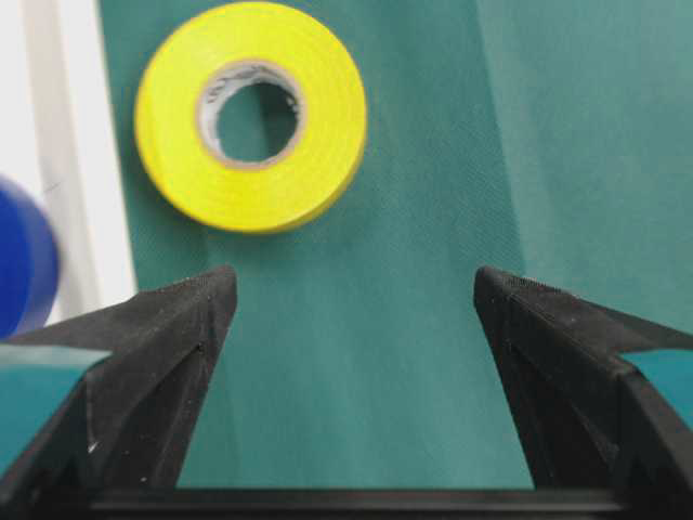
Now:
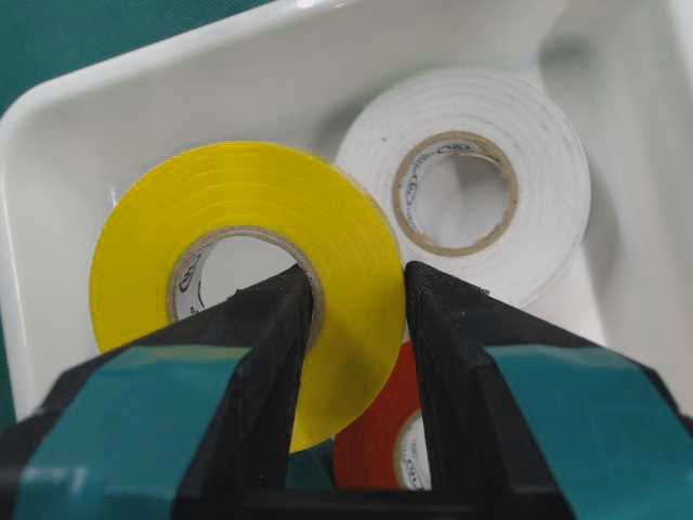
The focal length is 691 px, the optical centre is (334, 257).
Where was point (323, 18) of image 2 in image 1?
out of view
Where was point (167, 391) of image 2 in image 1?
on the gripper
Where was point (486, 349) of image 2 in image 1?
on the gripper
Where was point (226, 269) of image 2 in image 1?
out of view
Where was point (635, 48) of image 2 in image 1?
out of view
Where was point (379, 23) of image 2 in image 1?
out of view
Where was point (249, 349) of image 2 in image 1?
on the gripper
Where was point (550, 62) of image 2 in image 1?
out of view
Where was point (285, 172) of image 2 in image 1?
out of view
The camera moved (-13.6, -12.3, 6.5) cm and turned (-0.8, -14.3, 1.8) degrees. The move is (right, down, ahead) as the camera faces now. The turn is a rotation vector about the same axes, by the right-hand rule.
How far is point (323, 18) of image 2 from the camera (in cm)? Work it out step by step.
Match in image 1: out of view, so can't triangulate
Depth by eye ≈ 19.0 cm
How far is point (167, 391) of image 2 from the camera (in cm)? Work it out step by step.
Match in image 1: it moves with the camera, so can't triangulate
Depth by eye ≈ 7.9 cm
